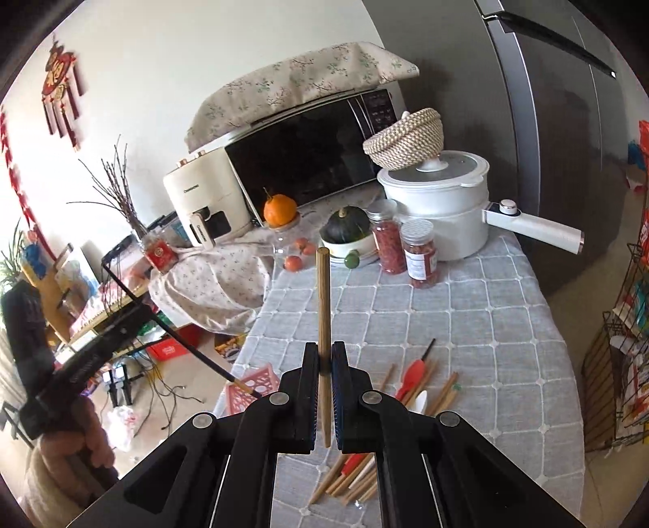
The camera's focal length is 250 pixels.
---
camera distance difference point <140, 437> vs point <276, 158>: 16.8 centimetres
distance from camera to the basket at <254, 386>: 31.4 centimetres
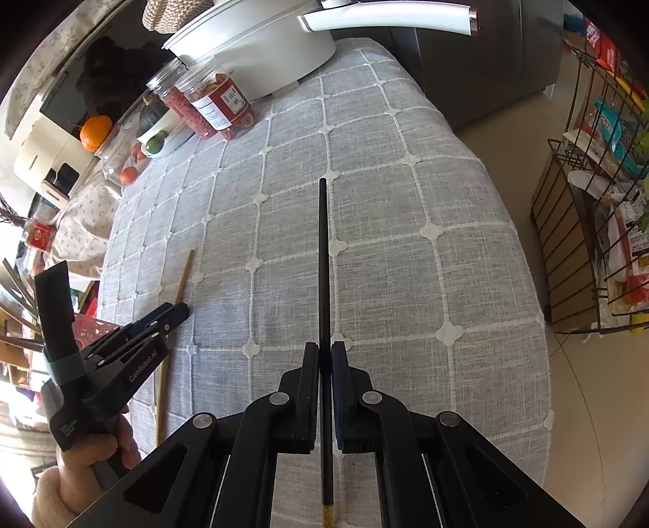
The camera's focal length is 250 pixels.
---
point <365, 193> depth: 18.5 centimetres
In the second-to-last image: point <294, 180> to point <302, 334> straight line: 39.0 centimetres
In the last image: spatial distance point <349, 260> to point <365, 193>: 5.7 centimetres
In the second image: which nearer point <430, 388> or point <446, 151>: Point <430, 388>
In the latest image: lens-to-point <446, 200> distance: 16.0 centimetres
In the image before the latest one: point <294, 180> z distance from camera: 60.4 centimetres
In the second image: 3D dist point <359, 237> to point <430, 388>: 11.3 centimetres
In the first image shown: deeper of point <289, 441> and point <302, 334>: Point <302, 334>
